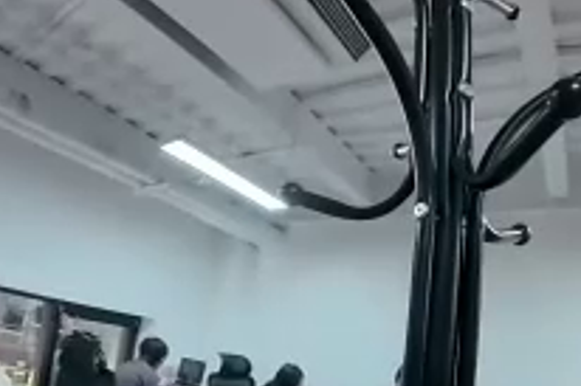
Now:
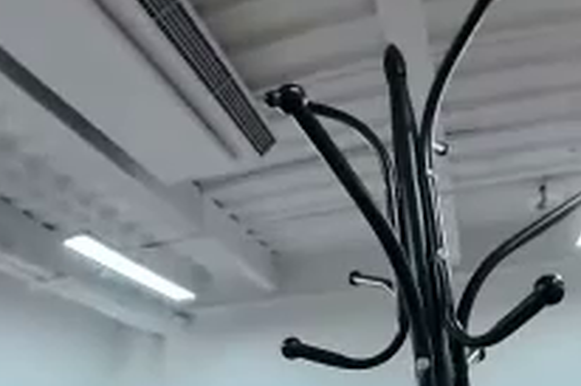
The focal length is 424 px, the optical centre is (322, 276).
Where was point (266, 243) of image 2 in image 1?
[363, 158]
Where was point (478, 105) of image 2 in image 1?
out of view
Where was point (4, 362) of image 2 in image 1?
[107, 261]
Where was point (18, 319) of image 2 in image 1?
[121, 223]
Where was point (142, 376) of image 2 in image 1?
[236, 283]
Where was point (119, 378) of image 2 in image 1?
[215, 284]
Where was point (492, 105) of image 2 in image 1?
out of view
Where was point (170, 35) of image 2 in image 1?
out of view
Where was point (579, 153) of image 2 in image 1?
out of view
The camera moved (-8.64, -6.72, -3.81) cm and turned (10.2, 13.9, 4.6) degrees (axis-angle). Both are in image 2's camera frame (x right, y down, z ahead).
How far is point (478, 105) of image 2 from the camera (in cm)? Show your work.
Same point in image 1: out of view, so can't triangulate
Depth ≈ 218.2 cm
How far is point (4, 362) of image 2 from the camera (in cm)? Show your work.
Same point in image 1: (107, 261)
Lens distortion: too large to triangulate
Depth ≈ 309.7 cm
